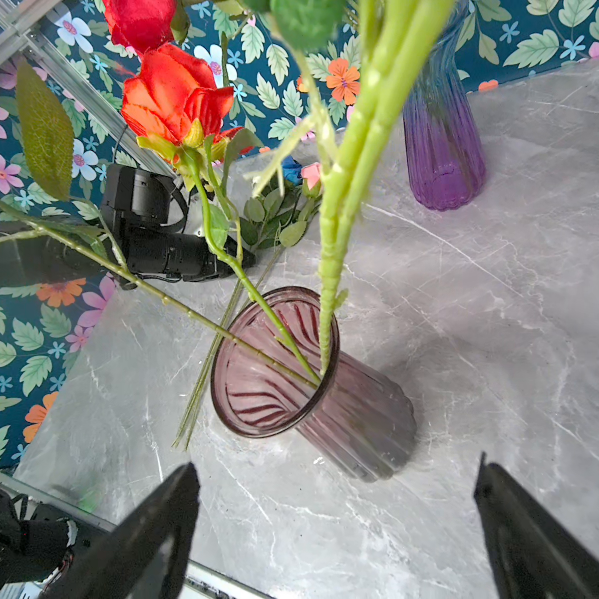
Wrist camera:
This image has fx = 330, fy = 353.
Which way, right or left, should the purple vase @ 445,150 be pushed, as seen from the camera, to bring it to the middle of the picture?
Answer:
left
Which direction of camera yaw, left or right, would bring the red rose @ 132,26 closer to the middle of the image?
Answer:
left
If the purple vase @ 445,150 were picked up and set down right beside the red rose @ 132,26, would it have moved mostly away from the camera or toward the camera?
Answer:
toward the camera
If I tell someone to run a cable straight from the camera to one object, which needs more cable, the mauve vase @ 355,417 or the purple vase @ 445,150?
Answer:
the purple vase
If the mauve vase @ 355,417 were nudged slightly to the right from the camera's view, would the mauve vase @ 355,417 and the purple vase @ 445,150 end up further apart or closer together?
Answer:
closer together
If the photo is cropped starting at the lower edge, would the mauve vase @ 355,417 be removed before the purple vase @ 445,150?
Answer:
yes
